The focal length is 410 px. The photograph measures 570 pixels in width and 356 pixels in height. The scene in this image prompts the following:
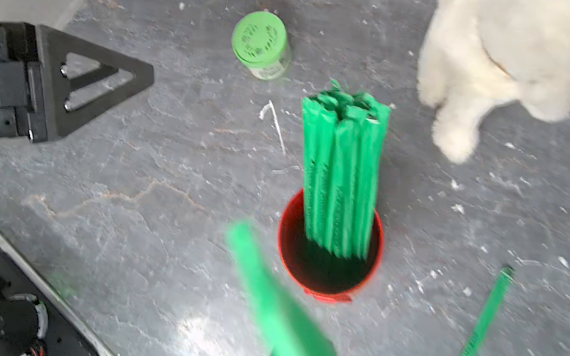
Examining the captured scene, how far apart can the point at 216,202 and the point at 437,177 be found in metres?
0.26

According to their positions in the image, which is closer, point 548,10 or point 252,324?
point 548,10

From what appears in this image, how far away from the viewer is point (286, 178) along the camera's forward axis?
19.75 inches

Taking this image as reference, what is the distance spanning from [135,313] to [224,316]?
0.364 ft

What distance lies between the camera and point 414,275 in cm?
45.2

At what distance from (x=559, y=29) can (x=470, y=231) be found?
0.771ft

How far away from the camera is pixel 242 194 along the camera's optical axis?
511 mm

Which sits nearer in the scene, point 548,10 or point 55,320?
point 548,10

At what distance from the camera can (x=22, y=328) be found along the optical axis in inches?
19.95

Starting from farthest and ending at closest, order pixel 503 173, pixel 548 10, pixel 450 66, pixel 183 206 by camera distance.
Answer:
pixel 183 206
pixel 503 173
pixel 450 66
pixel 548 10

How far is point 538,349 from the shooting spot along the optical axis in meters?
0.42

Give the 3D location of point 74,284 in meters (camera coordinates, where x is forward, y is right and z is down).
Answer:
(0.543, -0.258, 0.119)

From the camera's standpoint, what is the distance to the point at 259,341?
0.48 meters

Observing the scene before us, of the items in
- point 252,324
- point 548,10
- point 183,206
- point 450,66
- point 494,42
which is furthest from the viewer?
point 183,206

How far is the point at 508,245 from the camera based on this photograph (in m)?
0.43

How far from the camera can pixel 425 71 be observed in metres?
0.45

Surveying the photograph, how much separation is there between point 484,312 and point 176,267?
0.35 meters

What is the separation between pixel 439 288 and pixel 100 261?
404mm

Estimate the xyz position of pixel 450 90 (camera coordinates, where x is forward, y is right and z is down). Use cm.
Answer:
(41.8, 17.5, -8.7)

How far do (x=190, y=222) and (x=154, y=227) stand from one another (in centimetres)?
4.7

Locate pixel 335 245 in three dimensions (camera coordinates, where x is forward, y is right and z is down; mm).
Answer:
(402, 50, 58)

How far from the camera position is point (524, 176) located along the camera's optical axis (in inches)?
17.33

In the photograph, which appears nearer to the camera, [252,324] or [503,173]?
[503,173]
